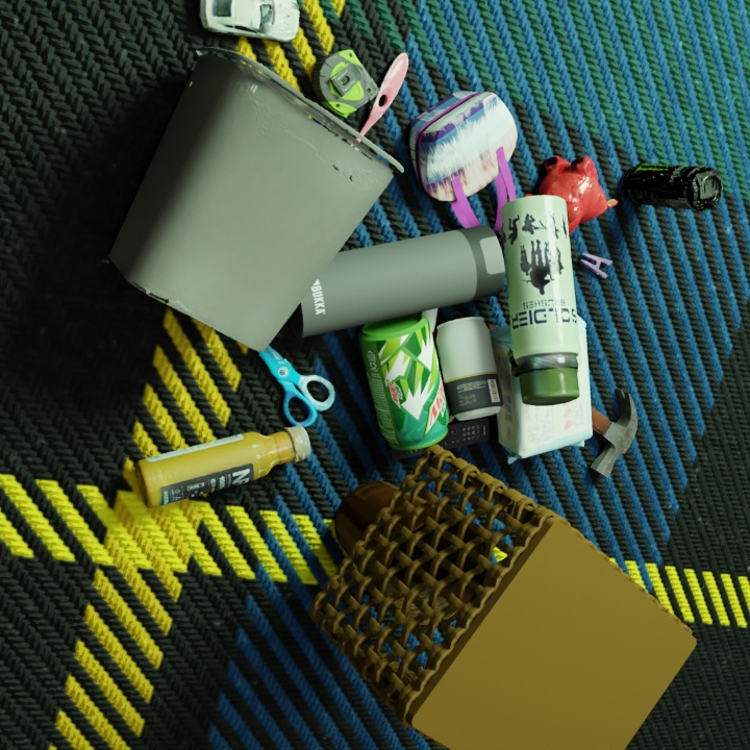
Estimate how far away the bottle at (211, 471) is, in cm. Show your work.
Edge pixels: (138, 486), (310, 440)
True size across the line of sight ~ 19.3 cm
Apparent size = sqrt((310 - 138)**2 + (486 - 440)**2) = 178 px
Focal length ~ 960 px
Distance from the camera = focal length * true size / apparent size = 960 * 19.3 / 178 = 104.1 cm
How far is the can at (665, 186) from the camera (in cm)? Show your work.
Edge pixels: (620, 183), (722, 190)
True size across the line of sight ~ 12.8 cm
Apparent size = sqrt((722 - 620)**2 + (190 - 183)**2) = 102 px
Distance from the camera = focal length * true size / apparent size = 960 * 12.8 / 102 = 120.5 cm
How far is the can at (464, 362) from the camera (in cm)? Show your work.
Edge pixels: (459, 318), (478, 418)
True size across the line of sight ~ 12.1 cm
Apparent size = sqrt((478 - 459)**2 + (418 - 318)**2) = 102 px
Distance from the camera = focal length * true size / apparent size = 960 * 12.1 / 102 = 113.9 cm
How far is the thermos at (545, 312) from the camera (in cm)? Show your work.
Edge pixels: (534, 195), (550, 405)
True size across the line of sight ~ 23.9 cm
Apparent size = sqrt((550 - 534)**2 + (405 - 195)**2) = 211 px
Distance from the camera = focal length * true size / apparent size = 960 * 23.9 / 211 = 108.7 cm
